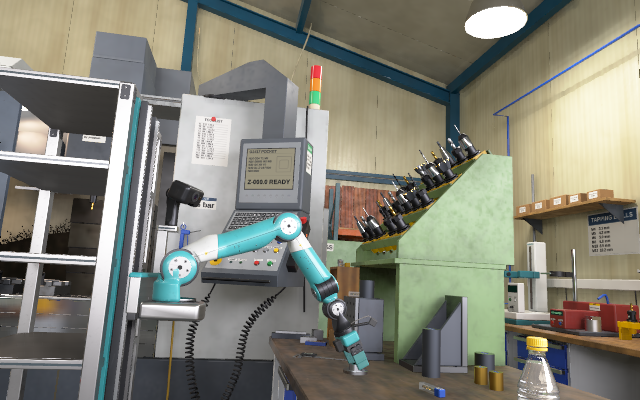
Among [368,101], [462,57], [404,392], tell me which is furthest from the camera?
[368,101]

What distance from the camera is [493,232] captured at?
1.89m

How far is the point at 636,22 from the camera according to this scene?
141.09 inches

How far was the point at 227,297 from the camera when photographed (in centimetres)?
266.1

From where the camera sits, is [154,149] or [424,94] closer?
[154,149]

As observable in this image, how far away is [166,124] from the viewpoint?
3.90m

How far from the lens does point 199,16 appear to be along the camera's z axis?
6.09m

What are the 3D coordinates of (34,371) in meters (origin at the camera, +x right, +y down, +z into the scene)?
(-1.496, 0.898, 2.425)

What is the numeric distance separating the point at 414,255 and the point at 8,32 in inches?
238.43

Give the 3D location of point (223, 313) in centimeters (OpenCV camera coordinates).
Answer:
(-55.1, 64.8, 264.4)

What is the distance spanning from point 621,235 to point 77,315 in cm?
378.8

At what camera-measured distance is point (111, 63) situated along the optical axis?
3.40 meters

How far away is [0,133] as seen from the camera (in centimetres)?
261.5

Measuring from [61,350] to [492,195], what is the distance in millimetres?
1626

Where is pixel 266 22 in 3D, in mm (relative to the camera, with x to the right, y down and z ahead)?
(-711, -2359, 6152)

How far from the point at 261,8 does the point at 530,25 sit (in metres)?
3.40

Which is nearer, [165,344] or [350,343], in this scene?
[350,343]

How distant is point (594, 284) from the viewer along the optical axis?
12.240ft

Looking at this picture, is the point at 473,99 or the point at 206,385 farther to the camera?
the point at 473,99

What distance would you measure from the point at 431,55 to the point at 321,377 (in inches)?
213.64

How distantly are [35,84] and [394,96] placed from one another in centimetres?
556.0

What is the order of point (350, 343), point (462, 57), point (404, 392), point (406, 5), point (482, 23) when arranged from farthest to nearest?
point (462, 57), point (406, 5), point (482, 23), point (350, 343), point (404, 392)

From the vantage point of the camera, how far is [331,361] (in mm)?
1696
